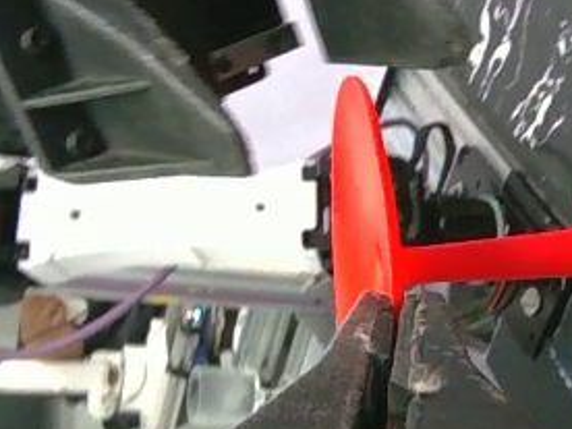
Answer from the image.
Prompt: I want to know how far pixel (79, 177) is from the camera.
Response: 264 mm.

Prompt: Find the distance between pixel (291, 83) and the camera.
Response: Its depth is about 887 mm.

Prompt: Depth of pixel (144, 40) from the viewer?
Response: Around 224 mm.

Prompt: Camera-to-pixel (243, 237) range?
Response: It's about 603 mm away.

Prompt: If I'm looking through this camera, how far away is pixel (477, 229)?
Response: 631 mm.

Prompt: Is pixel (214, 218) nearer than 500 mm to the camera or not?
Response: No.

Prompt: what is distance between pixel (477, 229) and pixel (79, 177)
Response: Just about 415 mm.

